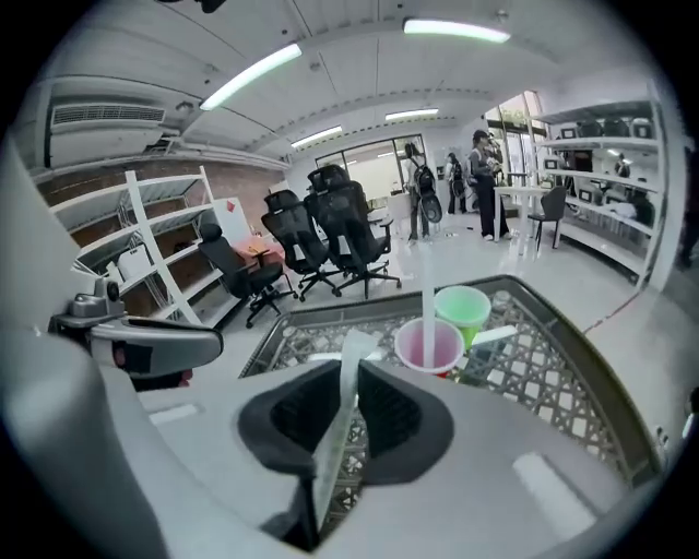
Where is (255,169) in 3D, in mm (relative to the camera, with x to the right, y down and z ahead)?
(-2395, -2748, 3355)

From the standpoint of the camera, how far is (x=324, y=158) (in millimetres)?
4176

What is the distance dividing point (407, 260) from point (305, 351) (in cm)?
198.6

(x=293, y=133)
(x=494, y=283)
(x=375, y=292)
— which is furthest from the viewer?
(x=293, y=133)

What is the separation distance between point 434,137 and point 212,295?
6.353 meters

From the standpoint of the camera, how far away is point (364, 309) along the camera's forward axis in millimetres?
369

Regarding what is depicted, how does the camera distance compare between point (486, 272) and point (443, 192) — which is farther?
point (443, 192)

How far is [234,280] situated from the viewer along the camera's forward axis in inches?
55.44

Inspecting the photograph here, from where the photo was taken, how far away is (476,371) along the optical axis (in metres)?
0.184

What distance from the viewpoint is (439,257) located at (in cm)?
192.7

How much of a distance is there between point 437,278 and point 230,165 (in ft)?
14.069

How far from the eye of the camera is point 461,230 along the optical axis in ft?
8.379

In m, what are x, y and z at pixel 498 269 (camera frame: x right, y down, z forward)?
(1.540, -0.102, 1.371)

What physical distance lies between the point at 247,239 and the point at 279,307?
49.96 inches

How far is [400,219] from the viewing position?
2849 millimetres

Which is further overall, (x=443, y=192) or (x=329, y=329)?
(x=443, y=192)

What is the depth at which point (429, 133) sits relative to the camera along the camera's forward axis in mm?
3461
